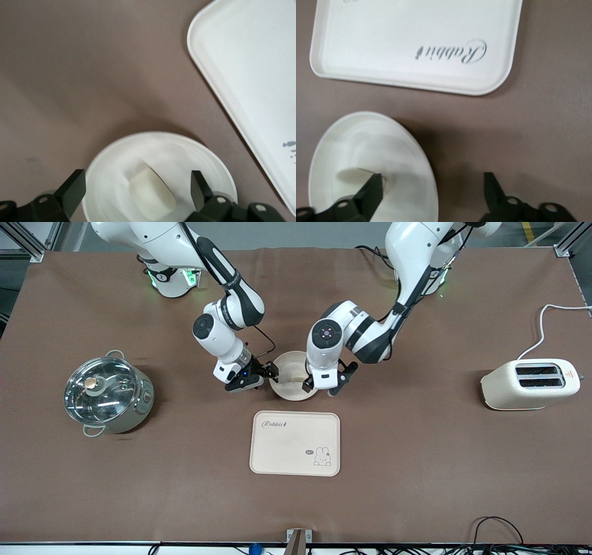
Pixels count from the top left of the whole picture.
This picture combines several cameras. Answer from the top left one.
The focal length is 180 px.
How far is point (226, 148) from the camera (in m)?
0.229
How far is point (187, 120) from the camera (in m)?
0.226
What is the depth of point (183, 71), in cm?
21.3
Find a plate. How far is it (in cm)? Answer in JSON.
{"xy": [106, 184], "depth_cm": 24.8}
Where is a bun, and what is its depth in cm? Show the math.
Location: (136, 190)
Edges: (135, 205), (165, 185)
Size in the image = sqrt((165 - 135)^2 + (205 - 185)^2) = 36 px
Real size ≈ 5.2 cm
Depth = focal length * real size / size in the image = 180 * 5.2 / 36 = 26.0 cm
